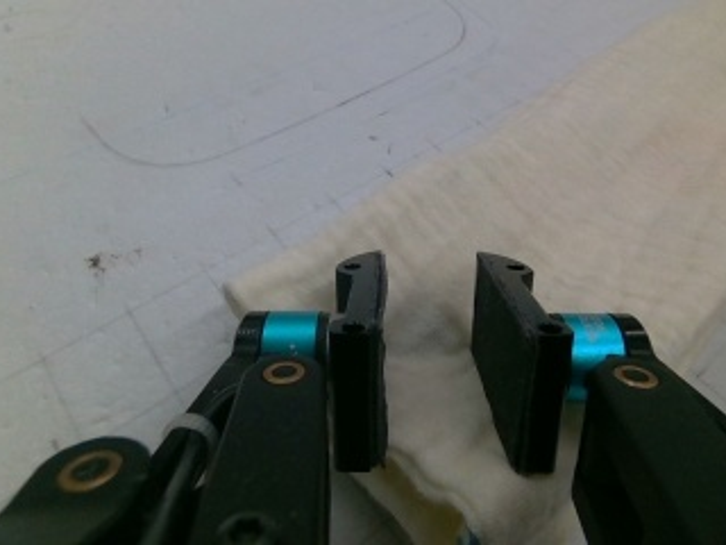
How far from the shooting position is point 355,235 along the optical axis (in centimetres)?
11.8

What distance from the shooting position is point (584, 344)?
0.08 meters

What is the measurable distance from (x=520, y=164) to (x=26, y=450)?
14.3 cm

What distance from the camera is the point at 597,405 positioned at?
0.217 ft

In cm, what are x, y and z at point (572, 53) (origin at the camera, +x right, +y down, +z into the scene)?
(8.2, -8.5, 18.8)

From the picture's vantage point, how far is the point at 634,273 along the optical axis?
12.2 cm

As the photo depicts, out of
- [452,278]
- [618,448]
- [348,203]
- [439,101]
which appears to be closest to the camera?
[618,448]

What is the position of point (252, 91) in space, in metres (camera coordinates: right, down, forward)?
(-0.036, -0.060, 0.164)

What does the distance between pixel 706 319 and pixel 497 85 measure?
0.10 meters

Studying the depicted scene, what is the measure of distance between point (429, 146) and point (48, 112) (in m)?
0.12

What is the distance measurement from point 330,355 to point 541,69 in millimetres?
156

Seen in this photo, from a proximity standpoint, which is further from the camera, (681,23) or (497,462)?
(681,23)

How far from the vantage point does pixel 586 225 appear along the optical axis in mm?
134

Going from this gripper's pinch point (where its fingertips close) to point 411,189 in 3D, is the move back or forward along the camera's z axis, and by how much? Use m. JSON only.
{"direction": "forward", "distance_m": 0.019}

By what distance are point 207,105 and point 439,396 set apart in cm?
12.0

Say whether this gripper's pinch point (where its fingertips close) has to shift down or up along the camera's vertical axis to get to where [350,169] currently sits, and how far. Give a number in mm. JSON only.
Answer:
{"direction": "up", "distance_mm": 38}

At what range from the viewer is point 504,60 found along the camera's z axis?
183 millimetres

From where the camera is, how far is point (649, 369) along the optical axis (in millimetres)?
68

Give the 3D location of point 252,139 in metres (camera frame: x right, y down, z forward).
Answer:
(-0.034, -0.041, 0.152)

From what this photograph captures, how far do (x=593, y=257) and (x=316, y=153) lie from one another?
84mm

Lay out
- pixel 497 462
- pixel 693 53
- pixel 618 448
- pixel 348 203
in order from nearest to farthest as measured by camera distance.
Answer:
pixel 618 448 → pixel 497 462 → pixel 348 203 → pixel 693 53

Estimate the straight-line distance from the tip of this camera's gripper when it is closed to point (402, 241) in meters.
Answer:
0.02

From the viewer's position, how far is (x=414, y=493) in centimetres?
8.4

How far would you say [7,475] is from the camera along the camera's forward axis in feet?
0.32

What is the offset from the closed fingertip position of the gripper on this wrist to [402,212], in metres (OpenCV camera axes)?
(-0.004, -0.023, 0.012)

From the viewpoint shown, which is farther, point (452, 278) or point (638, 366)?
point (452, 278)

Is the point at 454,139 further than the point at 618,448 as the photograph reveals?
Yes
